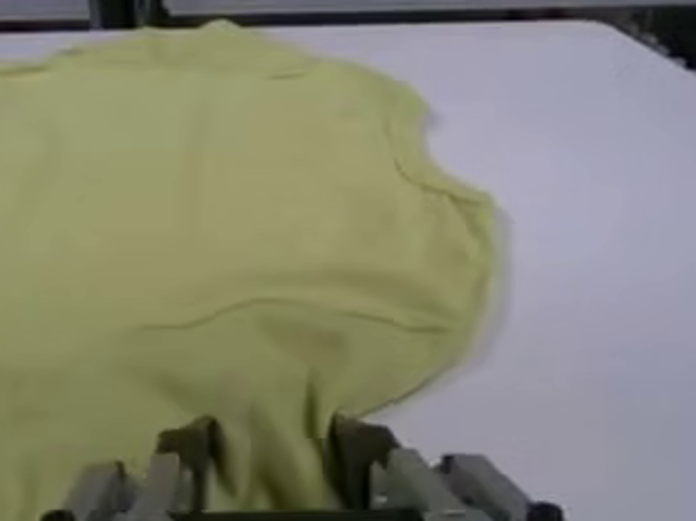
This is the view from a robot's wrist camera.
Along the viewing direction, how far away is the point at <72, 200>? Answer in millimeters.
~376 millimeters
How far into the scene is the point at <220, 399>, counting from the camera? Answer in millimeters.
~242 millimeters
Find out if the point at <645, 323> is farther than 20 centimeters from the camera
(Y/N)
Y
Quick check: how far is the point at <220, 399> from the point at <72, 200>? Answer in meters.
~0.186 meters
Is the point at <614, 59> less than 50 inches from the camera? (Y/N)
Y
